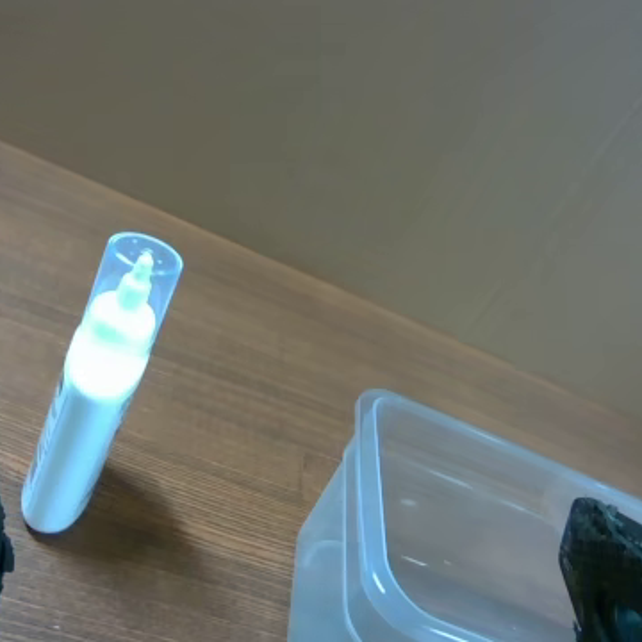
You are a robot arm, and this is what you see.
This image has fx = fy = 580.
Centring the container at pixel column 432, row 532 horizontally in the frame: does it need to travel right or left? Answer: left
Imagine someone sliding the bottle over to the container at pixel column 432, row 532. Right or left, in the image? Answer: right
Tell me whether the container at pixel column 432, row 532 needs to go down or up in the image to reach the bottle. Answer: up
